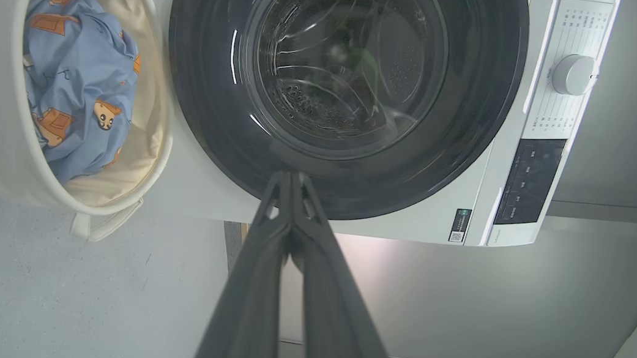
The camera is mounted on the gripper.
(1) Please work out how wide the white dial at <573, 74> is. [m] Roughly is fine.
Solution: 0.06 metres.
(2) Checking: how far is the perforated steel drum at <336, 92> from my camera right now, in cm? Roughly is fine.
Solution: 49 centimetres.
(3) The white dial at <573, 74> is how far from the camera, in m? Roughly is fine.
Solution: 0.42 metres.
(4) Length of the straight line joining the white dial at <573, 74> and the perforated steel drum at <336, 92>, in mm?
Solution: 337 millimetres.
